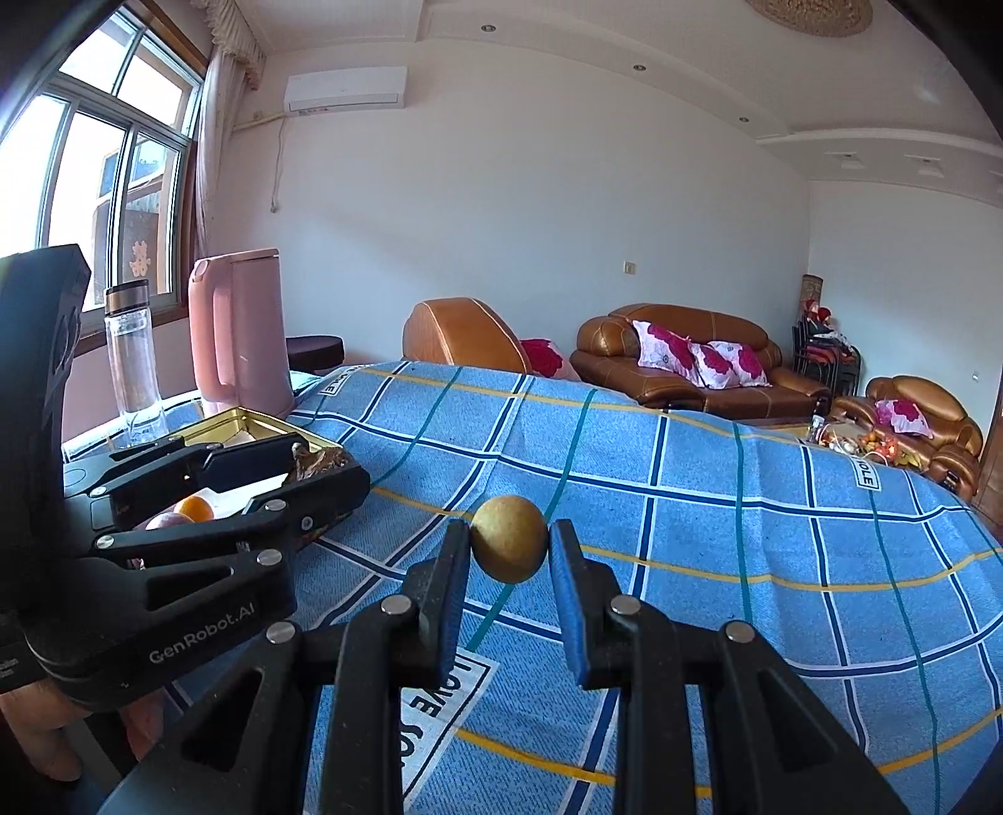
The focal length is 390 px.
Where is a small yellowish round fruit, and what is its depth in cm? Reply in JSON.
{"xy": [506, 527], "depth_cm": 11.5}
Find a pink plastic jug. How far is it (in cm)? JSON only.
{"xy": [235, 293], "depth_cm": 33.8}
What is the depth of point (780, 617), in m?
0.177
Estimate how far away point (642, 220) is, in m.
2.479
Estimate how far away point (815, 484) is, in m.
0.265
